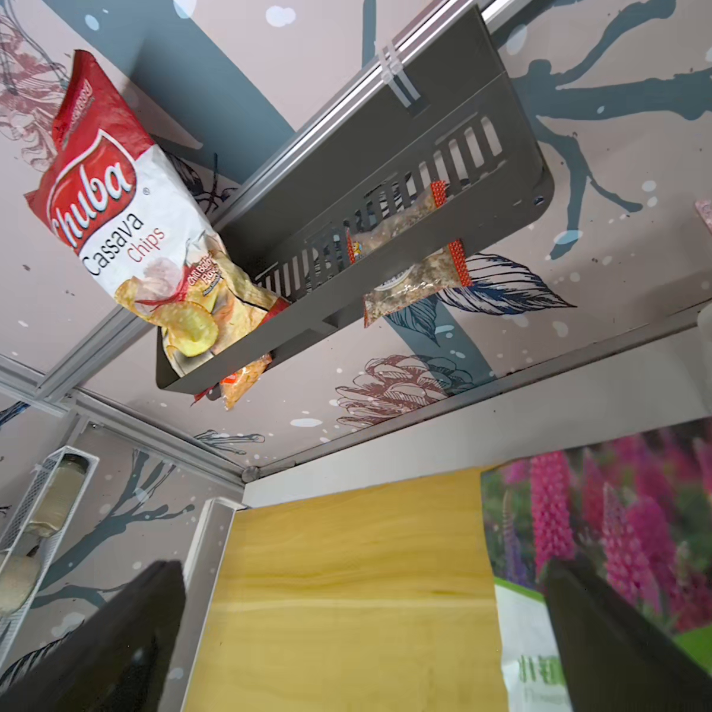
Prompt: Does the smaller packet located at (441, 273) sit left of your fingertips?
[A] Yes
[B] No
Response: [B] No

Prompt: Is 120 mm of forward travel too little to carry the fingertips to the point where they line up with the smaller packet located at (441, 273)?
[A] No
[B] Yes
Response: [B] Yes

